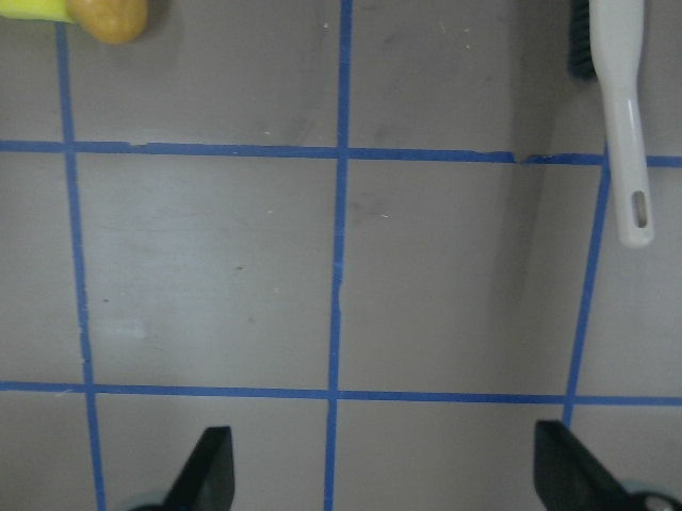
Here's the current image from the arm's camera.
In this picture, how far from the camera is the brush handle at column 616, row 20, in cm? 36.1 cm.
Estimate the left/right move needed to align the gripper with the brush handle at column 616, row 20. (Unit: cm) Right by 18.7 cm.
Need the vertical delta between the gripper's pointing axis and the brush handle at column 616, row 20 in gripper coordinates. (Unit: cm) Up by 21.0 cm.
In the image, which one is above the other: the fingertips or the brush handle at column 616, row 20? The brush handle at column 616, row 20.
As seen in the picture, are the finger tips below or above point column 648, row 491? Above.
